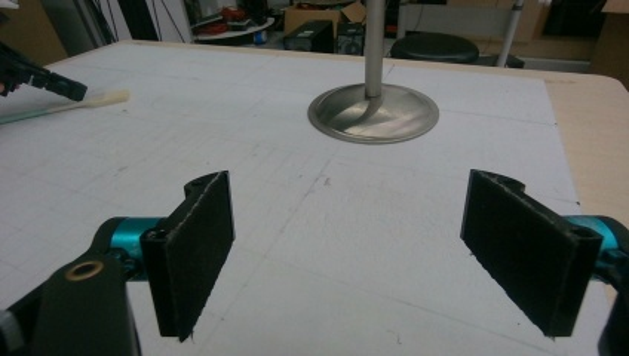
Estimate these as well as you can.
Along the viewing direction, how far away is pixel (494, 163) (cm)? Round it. About 28 centimetres
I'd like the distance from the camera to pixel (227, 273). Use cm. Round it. About 21 centimetres
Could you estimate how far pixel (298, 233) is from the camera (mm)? About 231 millimetres
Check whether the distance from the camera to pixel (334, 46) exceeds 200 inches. No
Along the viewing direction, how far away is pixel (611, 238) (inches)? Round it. About 3 inches
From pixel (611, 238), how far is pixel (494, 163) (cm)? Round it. About 23 centimetres
